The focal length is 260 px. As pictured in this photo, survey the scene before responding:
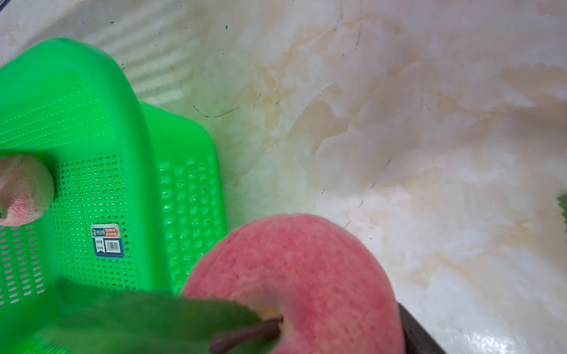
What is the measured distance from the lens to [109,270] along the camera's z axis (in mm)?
299

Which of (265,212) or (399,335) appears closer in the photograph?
(399,335)

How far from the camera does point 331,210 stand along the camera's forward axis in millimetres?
177

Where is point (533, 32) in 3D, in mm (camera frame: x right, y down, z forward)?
(120, -65, 121)

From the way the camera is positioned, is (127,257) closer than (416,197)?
No

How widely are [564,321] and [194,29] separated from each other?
29.3 centimetres

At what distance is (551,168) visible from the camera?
0.408ft

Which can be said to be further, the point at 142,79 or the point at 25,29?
the point at 25,29

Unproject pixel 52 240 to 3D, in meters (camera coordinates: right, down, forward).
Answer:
(-0.304, 0.079, 0.347)

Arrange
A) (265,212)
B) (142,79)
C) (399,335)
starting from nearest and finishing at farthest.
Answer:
1. (399,335)
2. (265,212)
3. (142,79)

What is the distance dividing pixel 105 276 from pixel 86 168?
0.387 feet

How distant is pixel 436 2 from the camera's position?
13.7 centimetres

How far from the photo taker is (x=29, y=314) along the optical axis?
0.332 meters

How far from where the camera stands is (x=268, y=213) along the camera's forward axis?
200 millimetres

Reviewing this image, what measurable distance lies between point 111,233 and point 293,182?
227 mm

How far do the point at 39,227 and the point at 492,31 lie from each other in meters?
0.496

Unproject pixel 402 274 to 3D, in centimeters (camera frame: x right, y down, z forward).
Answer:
(7.5, 5.7, 16.2)

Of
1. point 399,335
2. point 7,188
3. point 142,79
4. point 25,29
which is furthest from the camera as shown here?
point 25,29

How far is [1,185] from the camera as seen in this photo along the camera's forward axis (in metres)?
0.273

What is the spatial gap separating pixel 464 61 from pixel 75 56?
0.653 ft

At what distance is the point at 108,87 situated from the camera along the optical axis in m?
0.119

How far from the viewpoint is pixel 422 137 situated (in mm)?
147

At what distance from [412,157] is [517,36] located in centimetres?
7.2
